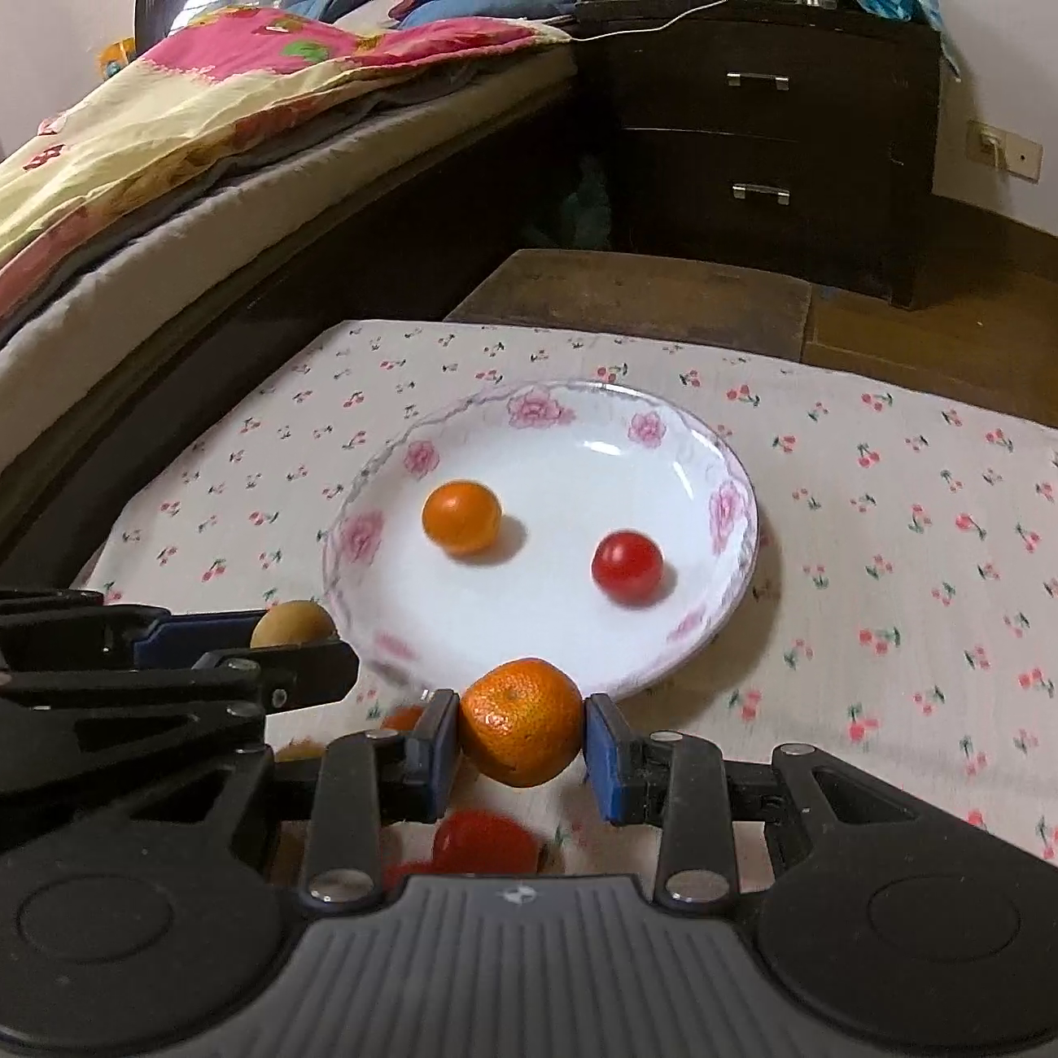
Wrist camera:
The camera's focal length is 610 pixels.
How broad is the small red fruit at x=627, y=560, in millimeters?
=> 28
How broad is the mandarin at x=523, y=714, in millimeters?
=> 30
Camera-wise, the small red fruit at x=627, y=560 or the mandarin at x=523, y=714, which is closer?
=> mandarin
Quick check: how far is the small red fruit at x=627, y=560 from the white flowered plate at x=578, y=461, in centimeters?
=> 8.6
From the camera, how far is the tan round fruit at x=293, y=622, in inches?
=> 7.0
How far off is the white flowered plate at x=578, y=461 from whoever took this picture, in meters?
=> 0.302
